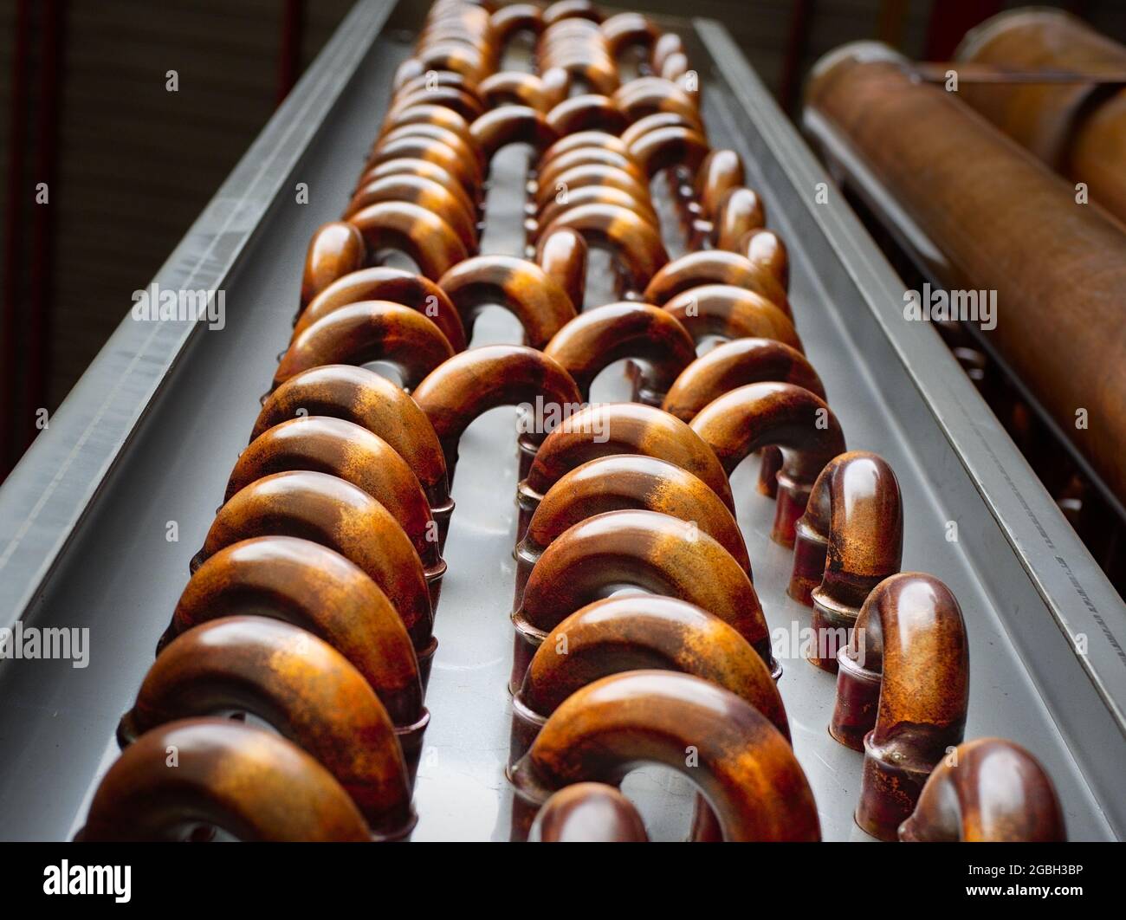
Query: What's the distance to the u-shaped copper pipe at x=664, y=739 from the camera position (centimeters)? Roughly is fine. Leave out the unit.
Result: 25
